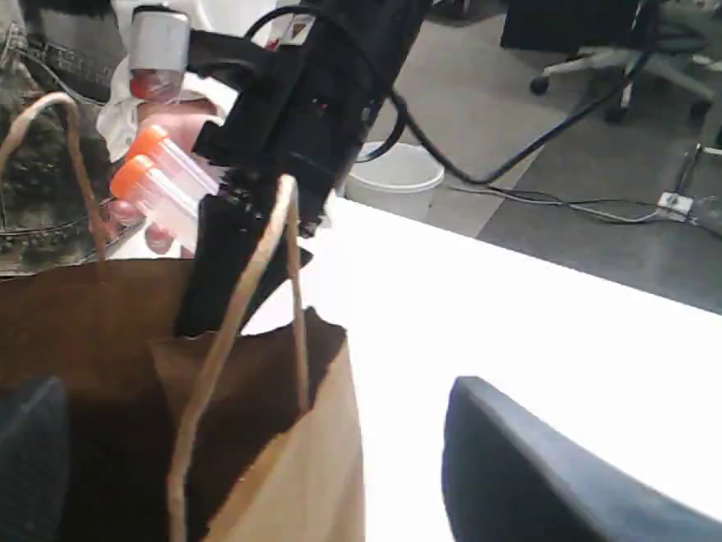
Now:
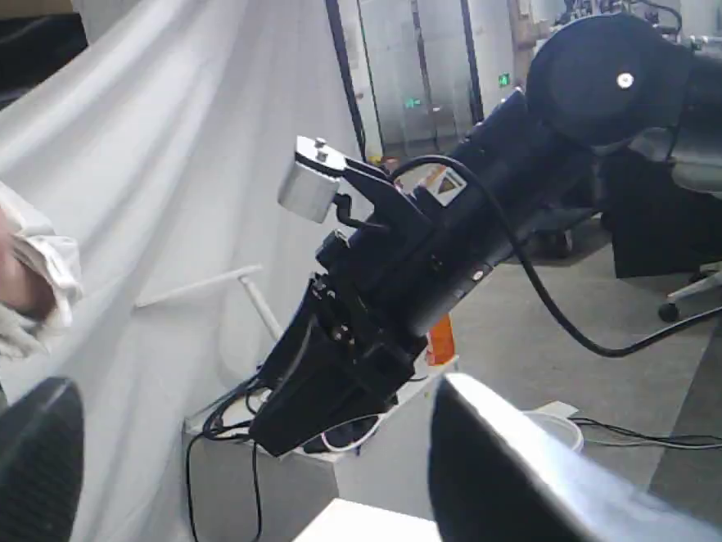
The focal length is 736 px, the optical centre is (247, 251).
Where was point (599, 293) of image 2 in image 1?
[482, 58]
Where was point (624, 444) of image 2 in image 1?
[470, 190]
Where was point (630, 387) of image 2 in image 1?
[488, 145]
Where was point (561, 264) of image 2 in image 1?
[455, 24]
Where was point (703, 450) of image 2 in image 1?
[537, 207]
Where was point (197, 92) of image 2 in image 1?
out of view
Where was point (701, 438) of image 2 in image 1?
[538, 196]
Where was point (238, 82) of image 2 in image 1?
out of view
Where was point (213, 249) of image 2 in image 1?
out of view
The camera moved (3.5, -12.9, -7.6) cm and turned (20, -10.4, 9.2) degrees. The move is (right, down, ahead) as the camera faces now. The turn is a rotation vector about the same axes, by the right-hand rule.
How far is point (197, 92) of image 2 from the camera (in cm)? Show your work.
Match in image 1: out of view, so can't triangulate
Depth ≈ 163.7 cm
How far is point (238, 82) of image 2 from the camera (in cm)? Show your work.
Match in image 1: out of view, so can't triangulate
Depth ≈ 178.0 cm
